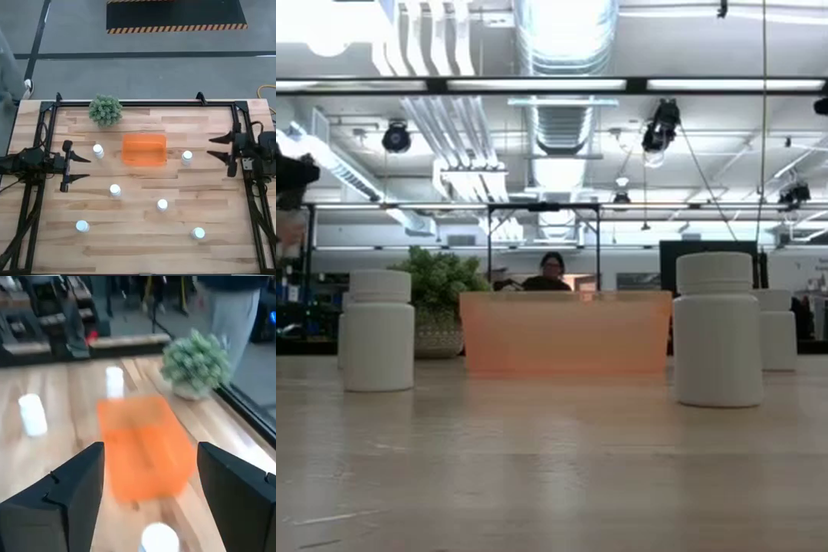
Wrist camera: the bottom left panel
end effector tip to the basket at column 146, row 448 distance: 35 cm
